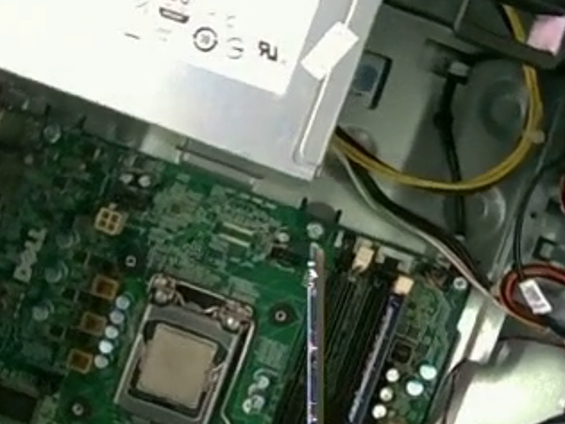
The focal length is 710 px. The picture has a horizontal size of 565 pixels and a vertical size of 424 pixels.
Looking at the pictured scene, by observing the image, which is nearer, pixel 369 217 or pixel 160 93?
pixel 160 93

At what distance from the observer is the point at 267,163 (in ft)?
0.63

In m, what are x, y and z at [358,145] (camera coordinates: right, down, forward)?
(0.034, -0.029, 0.317)

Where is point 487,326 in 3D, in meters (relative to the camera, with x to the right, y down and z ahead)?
(0.098, 0.055, 0.340)

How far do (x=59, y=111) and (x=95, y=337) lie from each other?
0.11 meters

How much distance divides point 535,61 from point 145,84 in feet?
0.35

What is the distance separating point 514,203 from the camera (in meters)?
0.34

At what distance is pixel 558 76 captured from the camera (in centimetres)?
33.8

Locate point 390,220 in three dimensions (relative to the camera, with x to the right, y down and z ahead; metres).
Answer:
(0.050, 0.004, 0.333)

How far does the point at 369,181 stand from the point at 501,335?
0.10m

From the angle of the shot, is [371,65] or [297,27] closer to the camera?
[297,27]

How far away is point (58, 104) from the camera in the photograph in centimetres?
34.0

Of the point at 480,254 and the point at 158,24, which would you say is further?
the point at 480,254

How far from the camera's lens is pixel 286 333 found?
1.094 ft

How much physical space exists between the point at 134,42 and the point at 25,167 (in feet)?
0.54

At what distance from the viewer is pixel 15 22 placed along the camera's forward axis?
0.19m

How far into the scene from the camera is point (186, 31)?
191mm

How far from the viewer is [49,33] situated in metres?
0.19

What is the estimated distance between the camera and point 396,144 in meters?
0.34

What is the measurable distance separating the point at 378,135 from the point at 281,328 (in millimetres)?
103

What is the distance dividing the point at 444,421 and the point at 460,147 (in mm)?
130
